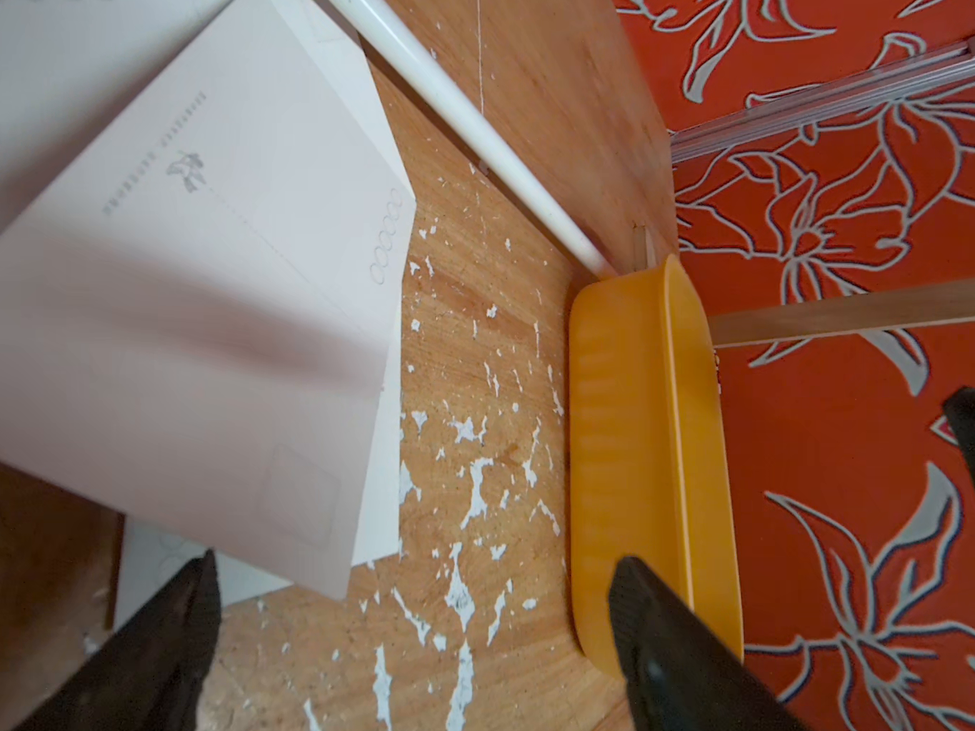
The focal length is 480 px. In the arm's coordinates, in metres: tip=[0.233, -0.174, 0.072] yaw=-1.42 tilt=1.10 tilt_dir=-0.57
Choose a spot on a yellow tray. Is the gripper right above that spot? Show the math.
Yellow tray: at (649, 467)
Where the gripper would land: (270, 551)
Offset right in the picture ≈ 0.204 m
Offset up in the picture ≈ 0.014 m
Picture right, in the arm's axes = (cos(yaw), sin(yaw)) = (cos(-1.42), sin(-1.42)) = (0.150, -0.989)
Picture up, in the arm's axes = (-sin(yaw), cos(yaw)) = (0.989, 0.150)
Move = offset right × picture right + offset up × picture up = 0.204 × (0.150, -0.989) + 0.014 × (0.989, 0.150) = (0.044, -0.200) m
New position = tip + move = (0.233, -0.174) + (0.044, -0.200) = (0.277, -0.374) m
Length of the move = √(0.044² + (-0.200)²) = 0.205 m
Lined up (within 0.02 m)? 0.205 ≥ 0.02, so no
